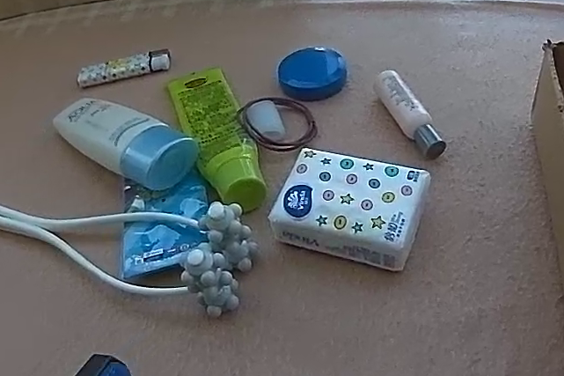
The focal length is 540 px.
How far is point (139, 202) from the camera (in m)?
0.321
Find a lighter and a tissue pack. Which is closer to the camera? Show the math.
Lighter: at (124, 67), depth ~ 40.8 cm
Tissue pack: at (348, 209), depth ~ 28.3 cm
Depths: 28.3 < 40.8
Closer: tissue pack
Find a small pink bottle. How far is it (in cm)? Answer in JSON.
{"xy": [409, 112], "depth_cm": 34.4}
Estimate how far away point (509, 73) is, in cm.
39.3
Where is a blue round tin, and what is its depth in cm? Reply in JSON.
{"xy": [312, 72], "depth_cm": 38.1}
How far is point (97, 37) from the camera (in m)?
0.465
